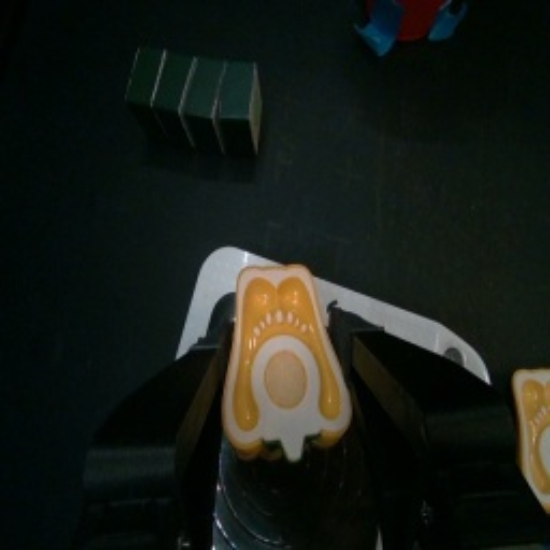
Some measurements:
Camera distance of pixel (482,471)? -> About 0.072 meters.
Pixel (138,484) — depth? -> The depth is 0.069 meters.
how far between pixel (138,484) and pixel (482,471) -> About 0.073 meters, straight-line.
